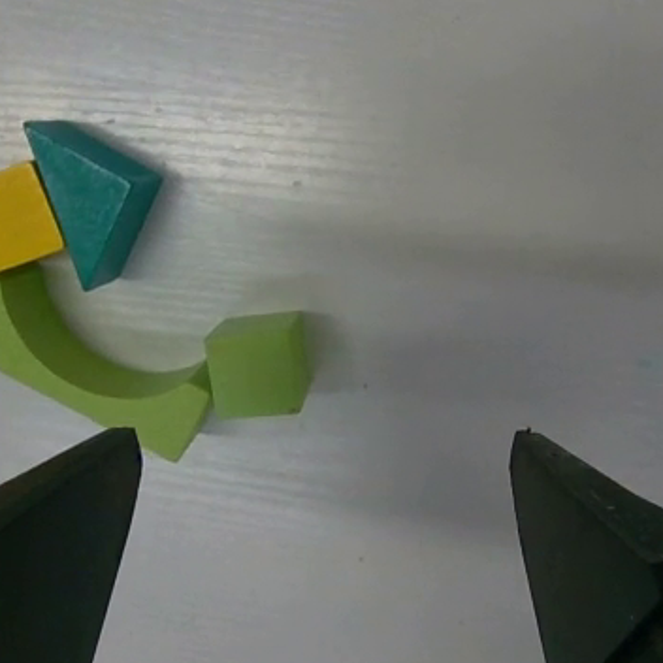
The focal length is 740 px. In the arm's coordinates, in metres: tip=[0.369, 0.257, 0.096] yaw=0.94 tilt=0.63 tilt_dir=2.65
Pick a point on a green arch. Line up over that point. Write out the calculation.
Green arch: at (8, 326)
Spot straight below the gripper: (359, 353)
Gap right in the picture ≈ -0.097 m
Gap up in the picture ≈ 0.012 m
Picture right, in the arm's axes = (cos(yaw), sin(yaw)) = (cos(0.94), sin(0.94)) = (0.590, 0.808)
Picture up, in the arm's axes = (-sin(yaw), cos(yaw)) = (-0.808, 0.590)
Move = gap right · picture right + gap up · picture up = -0.097 · (0.590, 0.808) + 0.012 · (-0.808, 0.590) = (-0.067, -0.071) m
New position = tip + move = (0.369, 0.257) + (-0.067, -0.071) = (0.302, 0.186) m
Length of the move = √((-0.067)² + (-0.071)²) = 0.098 m
Lined up before the move (within 0.02 m)? 0.098 ≥ 0.02, so no
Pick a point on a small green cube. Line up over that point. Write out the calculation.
Small green cube: at (260, 370)
Spot straight below the gripper: (359, 353)
Gap right in the picture ≈ -0.025 m
Gap up in the picture ≈ 0.000 m
Picture right, in the arm's axes = (cos(yaw), sin(yaw)) = (cos(0.94), sin(0.94)) = (0.590, 0.808)
Picture up, in the arm's axes = (-sin(yaw), cos(yaw)) = (-0.808, 0.590)
Move = gap right · picture right + gap up · picture up = -0.025 · (0.590, 0.808) + 0.000 · (-0.808, 0.590) = (-0.015, -0.020) m
New position = tip + move = (0.369, 0.257) + (-0.015, -0.020) = (0.354, 0.237) m
Length of the move = √((-0.015)² + (-0.020)²) = 0.025 m
Lined up before the move (within 0.02 m)? 0.025 ≥ 0.02, so no
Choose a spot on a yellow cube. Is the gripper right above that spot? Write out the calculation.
Yellow cube: at (4, 204)
Spot straight below the gripper: (359, 353)
Gap right in the picture ≈ -0.093 m
Gap up in the picture ≈ 0.046 m
Picture right, in the arm's axes = (cos(yaw), sin(yaw)) = (cos(0.94), sin(0.94)) = (0.590, 0.808)
Picture up, in the arm's axes = (-sin(yaw), cos(yaw)) = (-0.808, 0.590)
Move = gap right · picture right + gap up · picture up = -0.093 · (0.590, 0.808) + 0.046 · (-0.808, 0.590) = (-0.092, -0.048) m
New position = tip + move = (0.369, 0.257) + (-0.092, -0.048) = (0.277, 0.209) m
Length of the move = √((-0.092)² + (-0.048)²) = 0.104 m
Lined up (within 0.02 m)? 0.104 ≥ 0.02, so no
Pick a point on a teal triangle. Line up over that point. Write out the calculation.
Teal triangle: at (100, 191)
Spot straight below the gripper: (359, 353)
Gap right in the picture ≈ -0.066 m
Gap up in the picture ≈ 0.050 m
Picture right, in the arm's axes = (cos(yaw), sin(yaw)) = (cos(0.94), sin(0.94)) = (0.590, 0.808)
Picture up, in the arm's axes = (-sin(yaw), cos(yaw)) = (-0.808, 0.590)
Move = gap right · picture right + gap up · picture up = -0.066 · (0.590, 0.808) + 0.050 · (-0.808, 0.590) = (-0.079, -0.024) m
New position = tip + move = (0.369, 0.257) + (-0.079, -0.024) = (0.290, 0.233) m
Length of the move = √((-0.079)² + (-0.024)²) = 0.083 m
Lined up before the move (within 0.02 m)? 0.083 ≥ 0.02, so no
